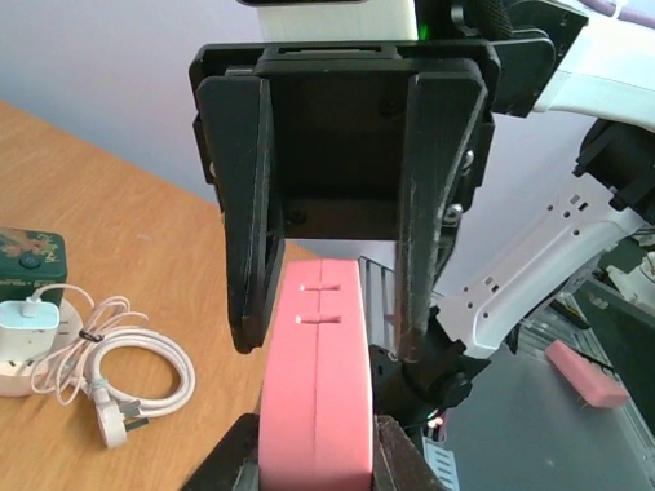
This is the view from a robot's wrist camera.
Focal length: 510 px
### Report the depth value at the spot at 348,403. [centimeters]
Approx. 7.5 cm

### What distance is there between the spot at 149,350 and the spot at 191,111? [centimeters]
Approx. 37.7 cm

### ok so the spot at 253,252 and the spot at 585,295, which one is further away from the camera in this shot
The spot at 585,295

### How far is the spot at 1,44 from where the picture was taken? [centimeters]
Approx. 69.3 cm

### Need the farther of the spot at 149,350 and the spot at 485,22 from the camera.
The spot at 149,350

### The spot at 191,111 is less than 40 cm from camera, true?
No

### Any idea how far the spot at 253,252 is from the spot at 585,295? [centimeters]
Approx. 131.5 cm

